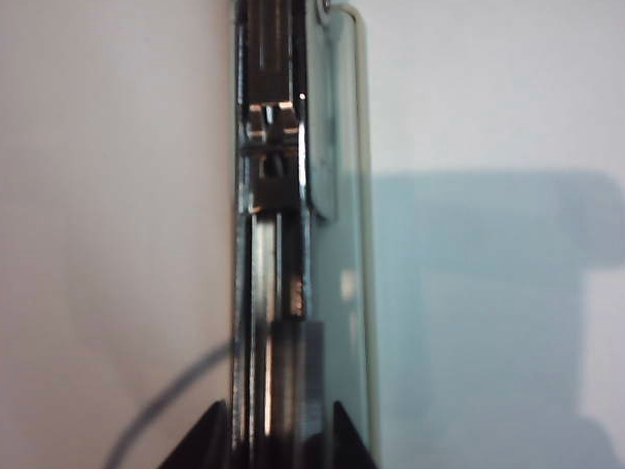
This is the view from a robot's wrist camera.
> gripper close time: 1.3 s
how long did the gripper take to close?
The gripper took 1.3 s to close.
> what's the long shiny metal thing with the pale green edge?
It looks like a stapler, with its metal channel showing.
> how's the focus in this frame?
Soft and blurry
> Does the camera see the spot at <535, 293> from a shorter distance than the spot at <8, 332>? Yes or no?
Yes
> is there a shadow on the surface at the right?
Yes, a bluish-grey one
